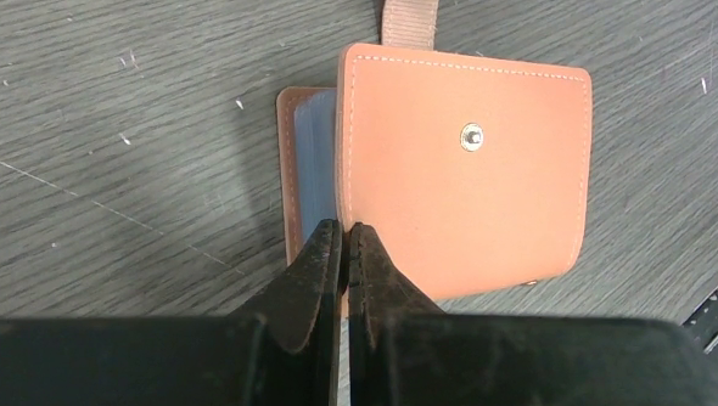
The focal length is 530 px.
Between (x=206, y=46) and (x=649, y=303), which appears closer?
(x=206, y=46)

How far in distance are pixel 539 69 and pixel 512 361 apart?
0.15 metres

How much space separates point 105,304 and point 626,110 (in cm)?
23.2

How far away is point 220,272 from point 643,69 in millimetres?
222

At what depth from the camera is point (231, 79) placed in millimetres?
158

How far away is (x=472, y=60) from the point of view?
15.7 centimetres

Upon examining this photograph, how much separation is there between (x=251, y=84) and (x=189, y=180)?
36mm

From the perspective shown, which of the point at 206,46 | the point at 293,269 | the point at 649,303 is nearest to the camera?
the point at 293,269

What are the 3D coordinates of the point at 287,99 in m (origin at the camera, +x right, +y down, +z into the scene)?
(-0.023, -0.033, 0.166)

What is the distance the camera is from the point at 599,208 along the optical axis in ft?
0.77

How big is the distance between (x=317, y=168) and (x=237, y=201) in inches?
1.03

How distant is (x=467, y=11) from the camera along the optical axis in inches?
8.01

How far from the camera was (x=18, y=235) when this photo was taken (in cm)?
13.1

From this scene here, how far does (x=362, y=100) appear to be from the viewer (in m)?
0.14

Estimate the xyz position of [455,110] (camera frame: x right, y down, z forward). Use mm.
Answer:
(29, -28, 156)

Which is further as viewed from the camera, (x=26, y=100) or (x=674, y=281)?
(x=674, y=281)

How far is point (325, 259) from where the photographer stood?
115 millimetres

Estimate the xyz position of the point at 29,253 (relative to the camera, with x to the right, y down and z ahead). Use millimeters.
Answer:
(-84, 13, 132)

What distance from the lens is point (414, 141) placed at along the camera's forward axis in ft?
0.49

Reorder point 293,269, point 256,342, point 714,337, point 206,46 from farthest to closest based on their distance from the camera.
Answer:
point 714,337 → point 206,46 → point 293,269 → point 256,342

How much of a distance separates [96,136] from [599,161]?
202 millimetres

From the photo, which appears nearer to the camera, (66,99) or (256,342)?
(256,342)

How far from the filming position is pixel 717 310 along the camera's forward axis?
0.892 feet
